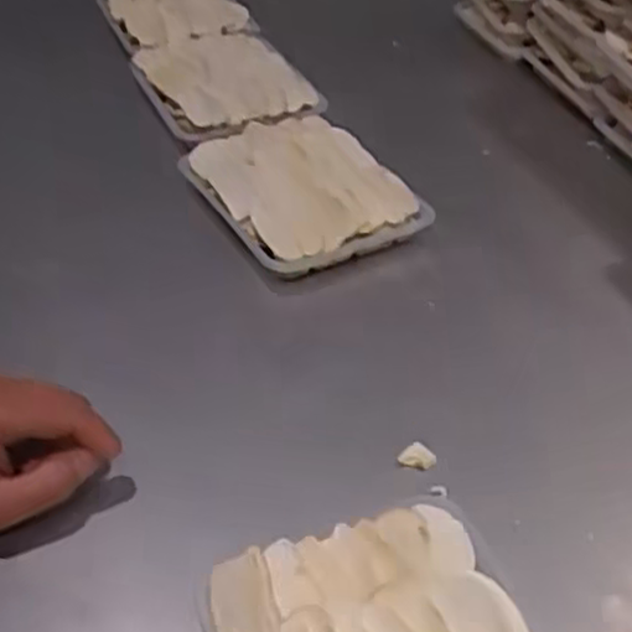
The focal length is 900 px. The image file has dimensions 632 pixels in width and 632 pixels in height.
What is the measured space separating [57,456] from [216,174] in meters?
0.307

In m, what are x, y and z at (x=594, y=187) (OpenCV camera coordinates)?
(0.225, -0.104, 0.727)

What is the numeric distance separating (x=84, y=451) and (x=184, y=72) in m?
0.522

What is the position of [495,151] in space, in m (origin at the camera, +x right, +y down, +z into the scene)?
(0.160, -0.147, 0.807)

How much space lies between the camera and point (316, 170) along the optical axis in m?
0.700

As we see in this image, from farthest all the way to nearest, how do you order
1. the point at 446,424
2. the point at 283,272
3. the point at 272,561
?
1. the point at 283,272
2. the point at 446,424
3. the point at 272,561

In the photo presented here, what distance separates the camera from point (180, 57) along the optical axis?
2.940 feet

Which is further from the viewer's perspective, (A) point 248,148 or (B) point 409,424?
(A) point 248,148

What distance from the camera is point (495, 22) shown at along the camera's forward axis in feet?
3.046

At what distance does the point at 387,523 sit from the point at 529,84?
580mm

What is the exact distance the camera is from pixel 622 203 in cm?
70.4

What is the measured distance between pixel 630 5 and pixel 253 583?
1.798 feet

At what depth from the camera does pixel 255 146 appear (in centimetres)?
70.9

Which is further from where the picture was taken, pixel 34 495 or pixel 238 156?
pixel 238 156

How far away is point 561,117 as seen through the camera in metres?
0.796

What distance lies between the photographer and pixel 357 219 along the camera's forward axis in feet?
2.136

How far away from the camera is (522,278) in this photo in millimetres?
703

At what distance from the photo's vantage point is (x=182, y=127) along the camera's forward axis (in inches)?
30.44

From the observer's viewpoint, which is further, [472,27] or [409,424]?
[472,27]

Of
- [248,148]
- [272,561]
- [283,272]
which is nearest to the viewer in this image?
[272,561]

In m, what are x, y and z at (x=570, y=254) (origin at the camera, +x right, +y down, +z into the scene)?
(0.197, -0.047, 0.693)

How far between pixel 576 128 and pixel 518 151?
0.052 m

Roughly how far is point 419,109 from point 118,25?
1.230 ft
